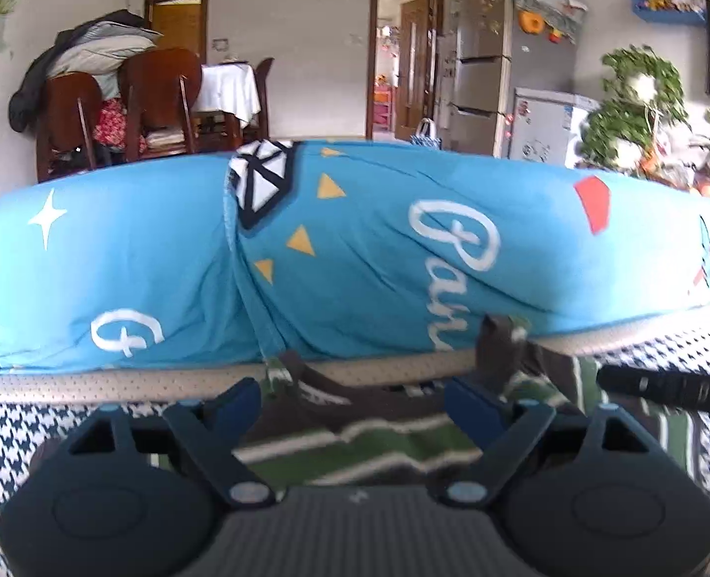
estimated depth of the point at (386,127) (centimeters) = 418.4
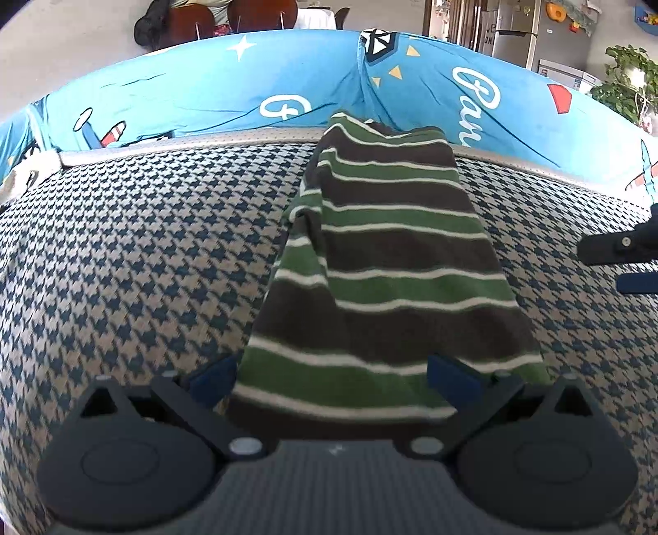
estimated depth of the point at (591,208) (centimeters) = 34.6
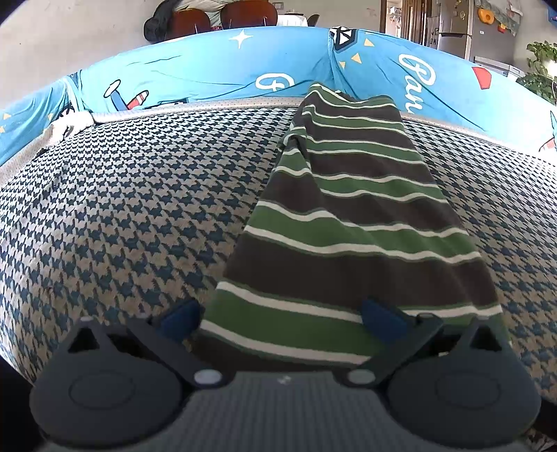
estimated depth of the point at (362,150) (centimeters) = 28.6
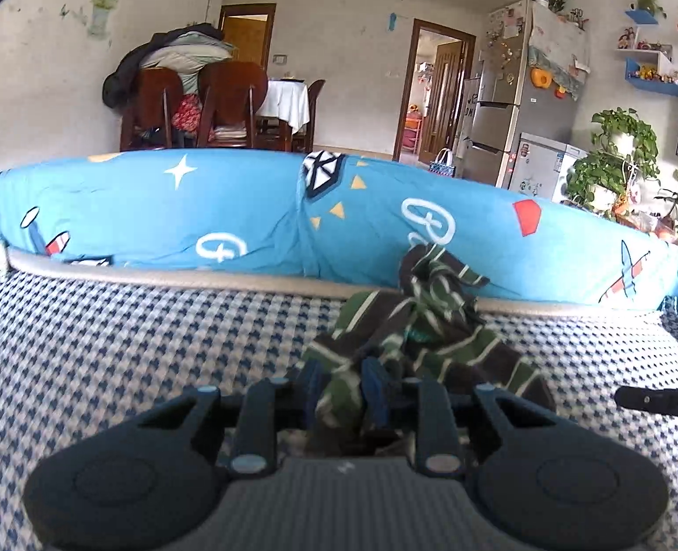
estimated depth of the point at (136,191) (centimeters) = 42.4
